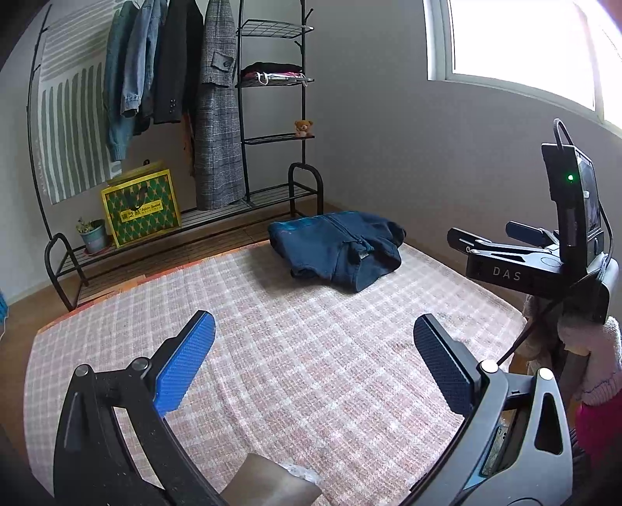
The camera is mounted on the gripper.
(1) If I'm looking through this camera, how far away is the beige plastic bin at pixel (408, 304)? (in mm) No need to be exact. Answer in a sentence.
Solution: I don't see any beige plastic bin in this image.
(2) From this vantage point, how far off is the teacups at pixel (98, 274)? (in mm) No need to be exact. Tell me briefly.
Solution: This photo doesn't show any teacups.
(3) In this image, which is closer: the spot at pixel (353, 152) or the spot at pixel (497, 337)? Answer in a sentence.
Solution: Between the spot at pixel (353, 152) and the spot at pixel (497, 337), the one more in the foreground is the spot at pixel (497, 337).
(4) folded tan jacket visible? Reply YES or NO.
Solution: NO
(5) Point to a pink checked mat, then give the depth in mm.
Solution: (271, 350), 357 mm
